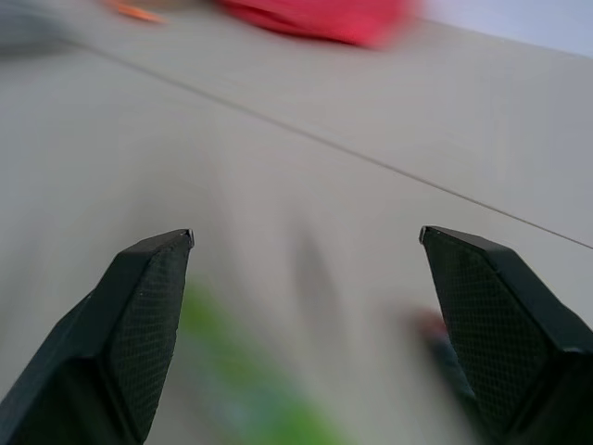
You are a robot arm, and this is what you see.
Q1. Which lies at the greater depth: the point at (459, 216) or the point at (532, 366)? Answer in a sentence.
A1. Depth comparison of the point at (459, 216) and the point at (532, 366): the farther is the point at (459, 216).

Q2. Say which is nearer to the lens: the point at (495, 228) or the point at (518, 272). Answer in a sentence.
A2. Of the point at (495, 228) and the point at (518, 272), the one in front from the camera's view is the point at (518, 272).

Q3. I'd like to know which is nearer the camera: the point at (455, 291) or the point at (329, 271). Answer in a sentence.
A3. Between the point at (455, 291) and the point at (329, 271), the lens is nearest to the point at (455, 291).

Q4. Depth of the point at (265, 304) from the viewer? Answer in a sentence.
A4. The picture puts the point at (265, 304) at a depth of 156 mm.

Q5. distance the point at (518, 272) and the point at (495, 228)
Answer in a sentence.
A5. The vector from the point at (518, 272) to the point at (495, 228) has a length of 164 mm.

